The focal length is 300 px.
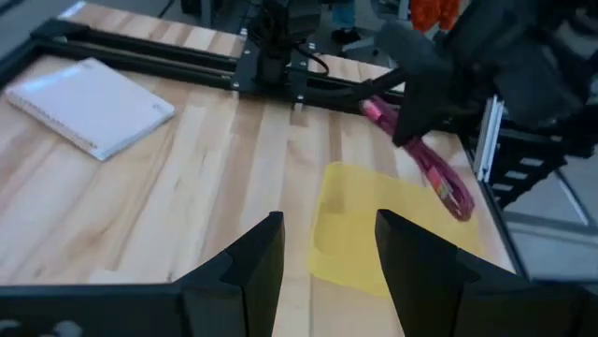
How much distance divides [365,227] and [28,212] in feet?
1.264

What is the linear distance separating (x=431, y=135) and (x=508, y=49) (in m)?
0.343

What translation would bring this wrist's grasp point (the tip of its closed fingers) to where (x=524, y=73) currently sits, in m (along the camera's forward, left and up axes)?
(0.110, -0.153, 0.091)

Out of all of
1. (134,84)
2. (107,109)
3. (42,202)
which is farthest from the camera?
(134,84)

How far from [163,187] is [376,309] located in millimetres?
287

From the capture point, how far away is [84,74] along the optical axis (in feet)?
1.487

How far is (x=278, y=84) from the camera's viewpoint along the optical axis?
0.508 m

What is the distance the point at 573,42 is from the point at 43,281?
48.0 centimetres

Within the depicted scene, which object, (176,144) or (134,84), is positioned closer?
(176,144)

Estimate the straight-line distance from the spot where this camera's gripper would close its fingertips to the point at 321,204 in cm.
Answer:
29.8

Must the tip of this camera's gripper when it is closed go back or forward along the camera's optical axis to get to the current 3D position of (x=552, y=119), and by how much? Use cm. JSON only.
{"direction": "forward", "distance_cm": 10.6}

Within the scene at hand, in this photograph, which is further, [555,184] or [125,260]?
[555,184]

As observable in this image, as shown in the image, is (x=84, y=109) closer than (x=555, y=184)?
Yes

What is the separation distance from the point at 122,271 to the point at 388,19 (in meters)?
2.179

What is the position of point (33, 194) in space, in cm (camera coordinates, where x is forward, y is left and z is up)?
(33.4, 30.0, -2.5)

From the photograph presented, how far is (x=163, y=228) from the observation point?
13.35 inches

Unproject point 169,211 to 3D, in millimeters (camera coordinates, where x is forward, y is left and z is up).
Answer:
(355, 156, -47)

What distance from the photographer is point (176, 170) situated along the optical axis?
0.392 metres

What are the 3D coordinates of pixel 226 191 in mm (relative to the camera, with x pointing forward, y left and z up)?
(388, 97, -26)

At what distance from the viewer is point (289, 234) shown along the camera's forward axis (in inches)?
14.47

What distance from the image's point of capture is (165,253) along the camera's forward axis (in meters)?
0.323

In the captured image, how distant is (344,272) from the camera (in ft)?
1.094

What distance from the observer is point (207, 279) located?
6.0 centimetres

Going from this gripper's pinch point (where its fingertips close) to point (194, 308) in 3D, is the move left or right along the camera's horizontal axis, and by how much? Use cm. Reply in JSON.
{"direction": "left", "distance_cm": 2.3}

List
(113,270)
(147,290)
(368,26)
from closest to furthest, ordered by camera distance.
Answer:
(147,290) → (113,270) → (368,26)

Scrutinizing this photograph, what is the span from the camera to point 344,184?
15.79 inches

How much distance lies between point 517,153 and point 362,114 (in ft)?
1.070
